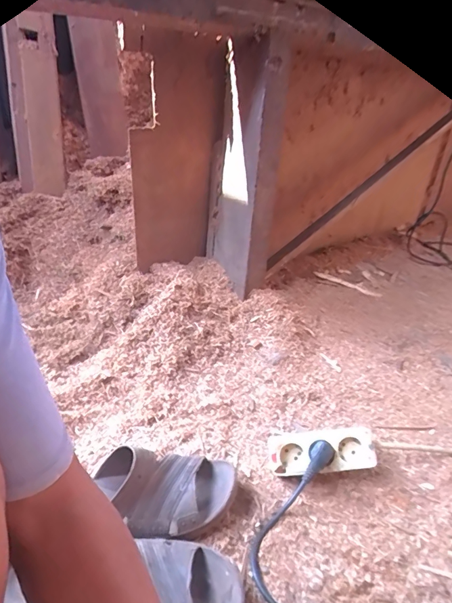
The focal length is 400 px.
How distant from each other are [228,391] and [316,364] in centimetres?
20.0

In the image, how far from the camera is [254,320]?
899 millimetres

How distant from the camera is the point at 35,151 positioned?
113.3 cm

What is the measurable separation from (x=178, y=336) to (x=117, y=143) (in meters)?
0.754

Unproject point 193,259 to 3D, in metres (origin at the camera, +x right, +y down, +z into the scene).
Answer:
(-0.087, -0.110, 1.050)

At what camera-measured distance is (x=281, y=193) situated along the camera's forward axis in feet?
3.889

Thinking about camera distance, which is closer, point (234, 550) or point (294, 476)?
point (234, 550)

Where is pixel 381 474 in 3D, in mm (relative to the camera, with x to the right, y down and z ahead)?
(246, 272, 623)

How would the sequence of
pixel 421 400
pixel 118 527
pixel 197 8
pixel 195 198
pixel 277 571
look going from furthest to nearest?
pixel 195 198, pixel 421 400, pixel 197 8, pixel 277 571, pixel 118 527

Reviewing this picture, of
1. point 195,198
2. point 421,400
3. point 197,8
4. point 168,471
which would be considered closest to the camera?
point 168,471

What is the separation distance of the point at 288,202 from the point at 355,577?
938mm

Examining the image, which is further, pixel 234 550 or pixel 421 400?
pixel 421 400

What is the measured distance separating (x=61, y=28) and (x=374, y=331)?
1243 millimetres

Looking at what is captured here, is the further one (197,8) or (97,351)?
(97,351)

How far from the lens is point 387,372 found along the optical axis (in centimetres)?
81.4

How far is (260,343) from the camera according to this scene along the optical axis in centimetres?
85.5

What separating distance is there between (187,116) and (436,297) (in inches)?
32.19

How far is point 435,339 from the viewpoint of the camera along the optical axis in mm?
922

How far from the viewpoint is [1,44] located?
1.082 meters

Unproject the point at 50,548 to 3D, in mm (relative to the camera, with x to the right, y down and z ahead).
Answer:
(-128, 180, 289)

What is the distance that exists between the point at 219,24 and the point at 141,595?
820 millimetres

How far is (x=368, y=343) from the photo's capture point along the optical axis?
906 millimetres

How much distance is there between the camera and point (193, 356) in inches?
32.37
